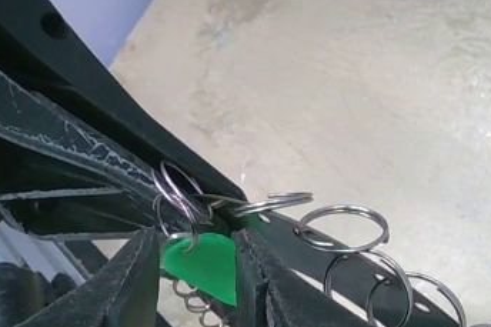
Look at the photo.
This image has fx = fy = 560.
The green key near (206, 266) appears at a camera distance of 6.6 inches.
